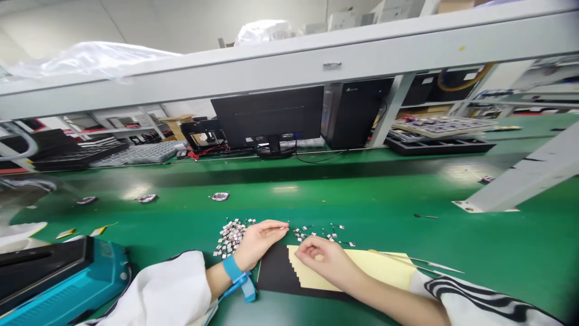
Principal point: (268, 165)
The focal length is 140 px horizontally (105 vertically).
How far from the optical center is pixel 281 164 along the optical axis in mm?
614

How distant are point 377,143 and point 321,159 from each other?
288 millimetres

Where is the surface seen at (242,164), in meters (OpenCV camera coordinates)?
(-0.121, -0.009, 0.643)

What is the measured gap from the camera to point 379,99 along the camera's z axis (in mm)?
519

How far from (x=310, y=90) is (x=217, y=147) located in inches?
21.47

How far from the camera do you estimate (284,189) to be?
0.47m

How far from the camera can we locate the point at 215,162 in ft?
2.28

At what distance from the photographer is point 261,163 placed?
0.63 metres

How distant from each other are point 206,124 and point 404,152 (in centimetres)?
89.6

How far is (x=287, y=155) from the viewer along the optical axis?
0.68m

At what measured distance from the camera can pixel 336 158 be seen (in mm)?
617

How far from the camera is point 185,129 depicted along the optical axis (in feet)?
2.31

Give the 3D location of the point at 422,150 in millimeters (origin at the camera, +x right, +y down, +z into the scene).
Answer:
(611, -80, 558)

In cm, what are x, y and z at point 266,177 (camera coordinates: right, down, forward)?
(-0.9, 6.1, 54.2)

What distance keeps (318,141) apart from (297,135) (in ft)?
0.46

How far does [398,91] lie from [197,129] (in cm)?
84.7

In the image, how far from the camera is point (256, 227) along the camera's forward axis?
0.28 m
